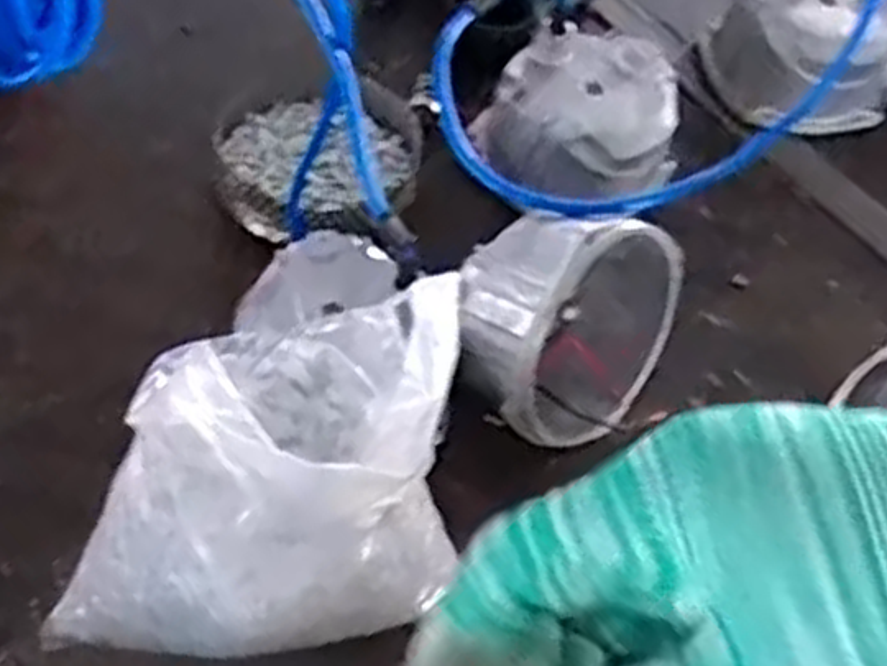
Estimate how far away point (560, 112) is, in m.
0.755
